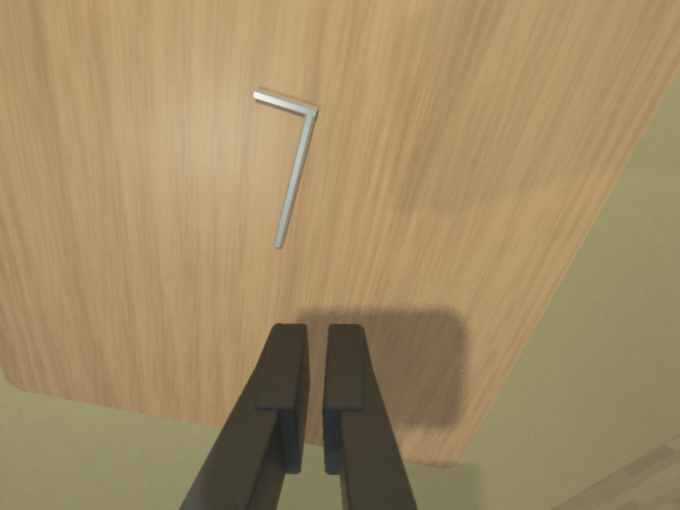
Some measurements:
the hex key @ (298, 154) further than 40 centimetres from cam no
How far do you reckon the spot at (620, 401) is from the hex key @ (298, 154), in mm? Best guess: 234 millimetres.
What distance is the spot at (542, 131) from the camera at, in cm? I'd say 18.4 centimetres.
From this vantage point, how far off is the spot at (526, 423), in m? Around 0.279 metres.
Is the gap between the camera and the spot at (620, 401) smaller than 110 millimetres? no
